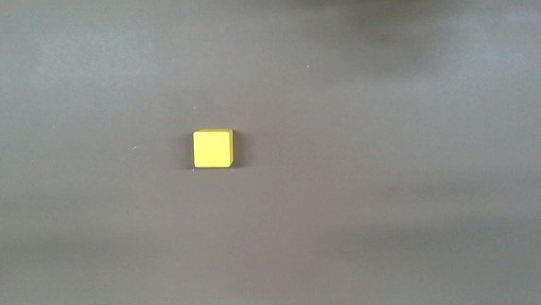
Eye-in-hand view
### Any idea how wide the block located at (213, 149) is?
5.6 centimeters

